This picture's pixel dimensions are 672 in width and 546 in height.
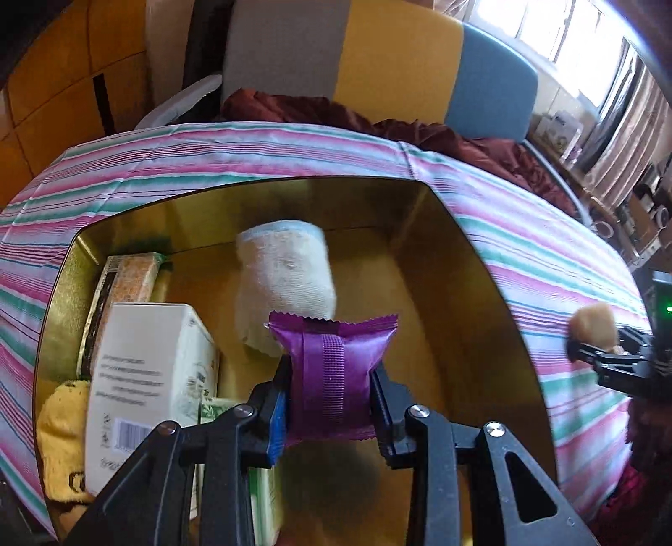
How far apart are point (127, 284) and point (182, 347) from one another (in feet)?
0.301

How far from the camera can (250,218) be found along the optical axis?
0.561 feet

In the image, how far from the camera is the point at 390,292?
0.181 m

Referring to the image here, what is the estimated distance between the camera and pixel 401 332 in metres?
0.166

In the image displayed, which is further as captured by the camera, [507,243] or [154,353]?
[507,243]

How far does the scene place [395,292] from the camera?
0.182 m

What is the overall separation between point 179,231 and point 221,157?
14.0 cm

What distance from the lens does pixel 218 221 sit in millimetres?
164

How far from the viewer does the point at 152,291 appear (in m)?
0.150

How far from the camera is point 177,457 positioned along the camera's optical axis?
54 millimetres

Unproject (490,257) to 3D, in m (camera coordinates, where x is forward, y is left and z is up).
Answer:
(0.220, -0.160, 0.035)

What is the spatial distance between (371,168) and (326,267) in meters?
0.179

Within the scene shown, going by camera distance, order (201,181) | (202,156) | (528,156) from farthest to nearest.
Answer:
1. (528,156)
2. (202,156)
3. (201,181)

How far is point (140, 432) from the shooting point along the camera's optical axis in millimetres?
68

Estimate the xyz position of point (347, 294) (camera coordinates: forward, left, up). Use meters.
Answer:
(0.176, -0.012, -0.001)

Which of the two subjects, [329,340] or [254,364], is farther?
[254,364]

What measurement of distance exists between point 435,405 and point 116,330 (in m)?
0.181

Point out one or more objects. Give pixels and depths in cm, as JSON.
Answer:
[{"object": "white carton", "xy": [147, 378], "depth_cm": 8.0}]
